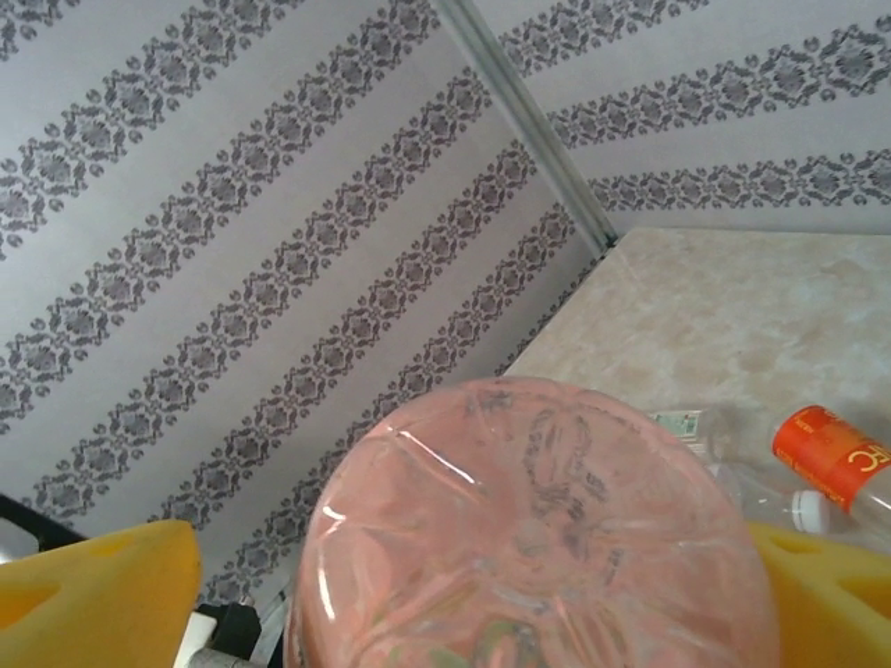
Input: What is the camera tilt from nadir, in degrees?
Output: 63
